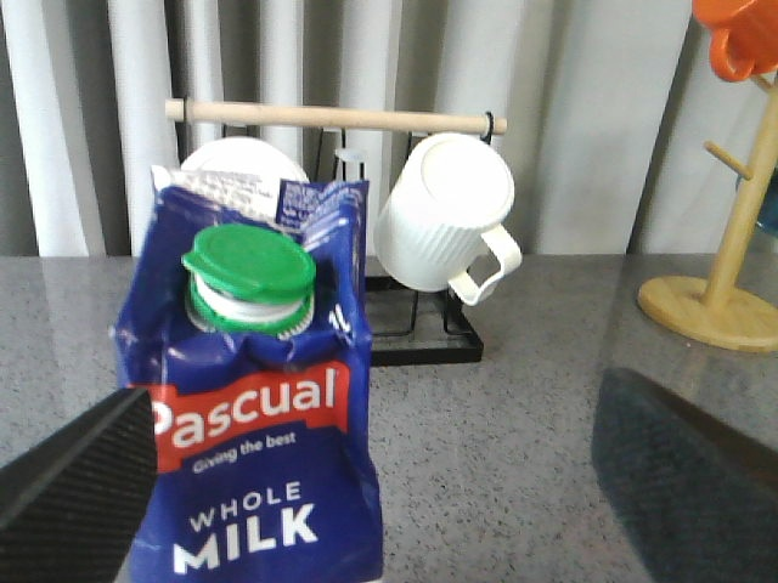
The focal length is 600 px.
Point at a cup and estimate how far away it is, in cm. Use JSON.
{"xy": [444, 211], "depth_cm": 38.1}
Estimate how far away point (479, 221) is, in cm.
38.4
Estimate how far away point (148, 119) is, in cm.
54.6
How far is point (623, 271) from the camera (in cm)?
65.5
